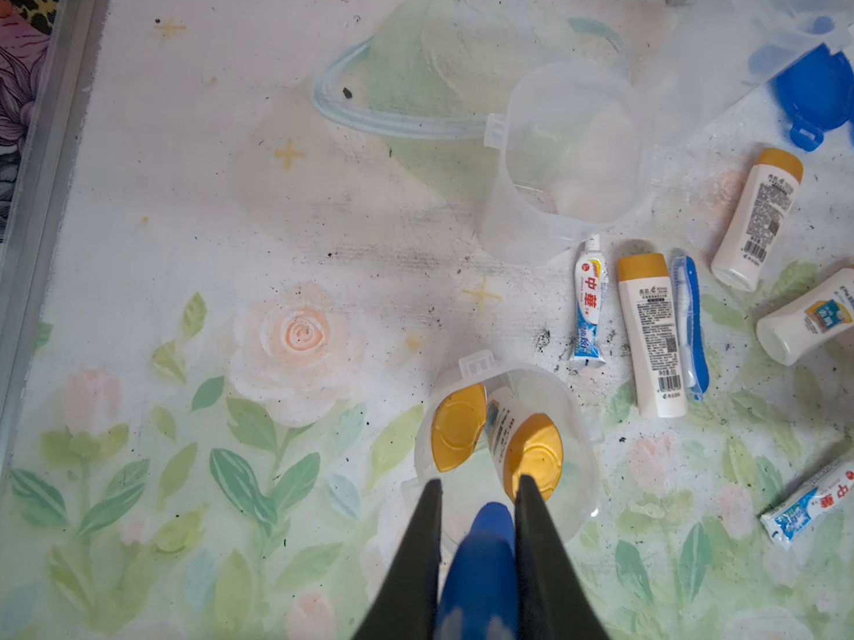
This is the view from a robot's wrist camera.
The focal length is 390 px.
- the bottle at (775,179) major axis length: 0.12 metres
